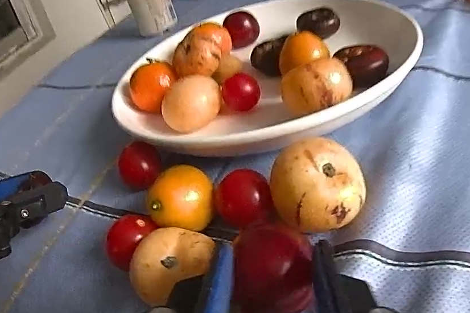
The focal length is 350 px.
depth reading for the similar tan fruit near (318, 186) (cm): 15.3
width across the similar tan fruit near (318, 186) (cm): 4.4
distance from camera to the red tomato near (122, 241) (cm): 16.4
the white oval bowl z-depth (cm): 28.7
